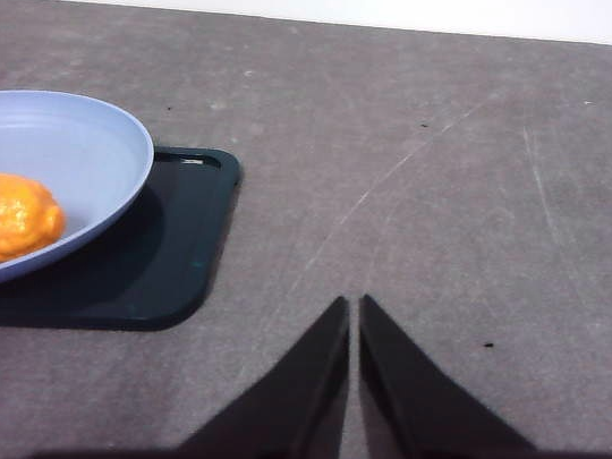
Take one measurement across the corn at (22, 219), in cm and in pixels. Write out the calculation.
True size ≈ 4.1 cm
Edge pixels: (22, 177), (22, 255)
Size in pixels = 255 - 177 = 78 px
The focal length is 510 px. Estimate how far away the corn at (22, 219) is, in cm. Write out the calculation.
Depth = focal length * true size / size in pixels = 510 * 4.1 / 78 = 26.8 cm
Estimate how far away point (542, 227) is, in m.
0.350
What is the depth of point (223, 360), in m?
0.240
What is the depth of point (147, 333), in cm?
24.9
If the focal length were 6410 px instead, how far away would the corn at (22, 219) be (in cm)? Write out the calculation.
Depth = focal length * true size / size in pixels = 6410 * 4.1 / 78 = 336.9 cm
